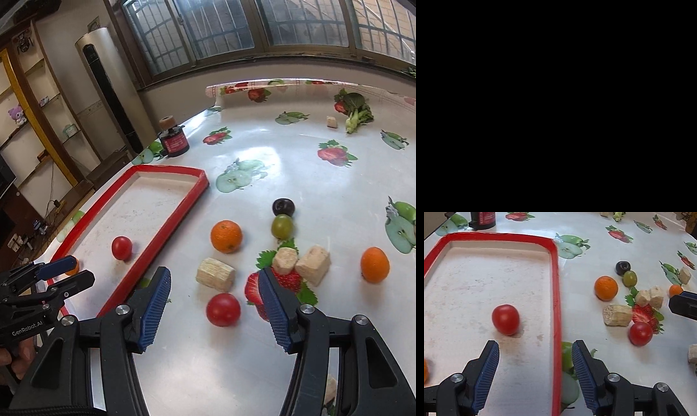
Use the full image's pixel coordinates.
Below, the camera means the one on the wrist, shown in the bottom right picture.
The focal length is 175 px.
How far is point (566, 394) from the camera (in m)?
0.16
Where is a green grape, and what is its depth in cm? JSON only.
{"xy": [629, 278], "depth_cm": 25.6}
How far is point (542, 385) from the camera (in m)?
0.16
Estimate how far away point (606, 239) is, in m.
0.37
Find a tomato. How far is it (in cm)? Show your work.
Location: (505, 319)
Edge pixels: (505, 304), (505, 335)
Span in pixels = 335 - 304 = 31 px
Actual span: about 3.4 cm
Depth = focal length * actual span / span in pixels = 175 * 3.4 / 31 = 19.2 cm
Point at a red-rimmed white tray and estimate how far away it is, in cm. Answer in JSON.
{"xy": [556, 295], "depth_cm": 21.0}
